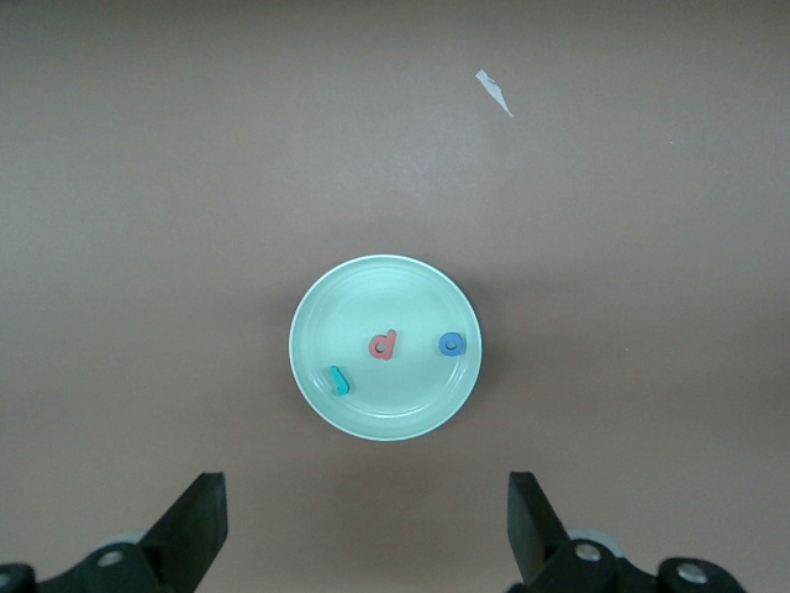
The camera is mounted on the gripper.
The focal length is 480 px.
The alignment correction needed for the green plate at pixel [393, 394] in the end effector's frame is 0.4 centimeters to the right and 6.8 centimeters down.
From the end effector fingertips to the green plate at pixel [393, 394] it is 35.3 centimeters.
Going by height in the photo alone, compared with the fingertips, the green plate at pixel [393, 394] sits higher.
